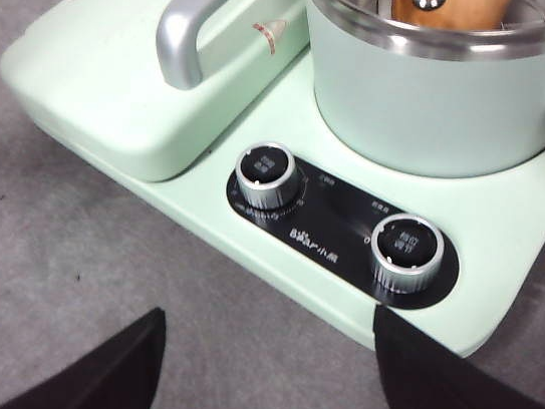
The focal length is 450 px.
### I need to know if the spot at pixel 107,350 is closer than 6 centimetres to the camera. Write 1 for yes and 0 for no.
0

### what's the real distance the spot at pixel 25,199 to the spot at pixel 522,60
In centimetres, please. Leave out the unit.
34.8

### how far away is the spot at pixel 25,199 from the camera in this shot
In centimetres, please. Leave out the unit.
35.9

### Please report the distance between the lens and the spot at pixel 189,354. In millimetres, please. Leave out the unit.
273

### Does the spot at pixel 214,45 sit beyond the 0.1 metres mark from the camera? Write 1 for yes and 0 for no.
1

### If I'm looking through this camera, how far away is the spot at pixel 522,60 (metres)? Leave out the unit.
0.182

